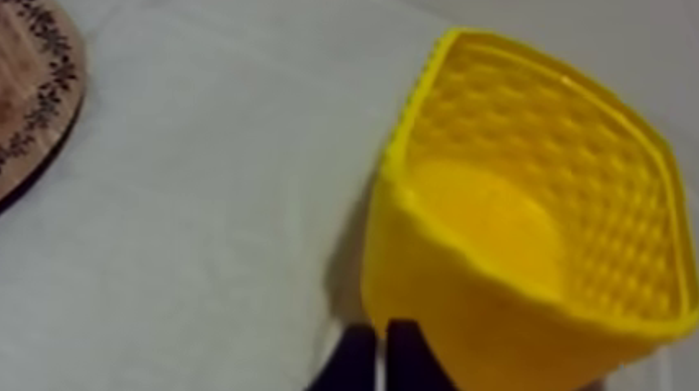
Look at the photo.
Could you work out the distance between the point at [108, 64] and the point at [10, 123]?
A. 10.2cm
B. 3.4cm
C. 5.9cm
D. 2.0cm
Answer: A.
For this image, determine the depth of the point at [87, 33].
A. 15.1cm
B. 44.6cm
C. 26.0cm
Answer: B.
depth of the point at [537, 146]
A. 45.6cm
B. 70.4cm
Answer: A.
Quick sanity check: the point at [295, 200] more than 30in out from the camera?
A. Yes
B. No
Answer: B.
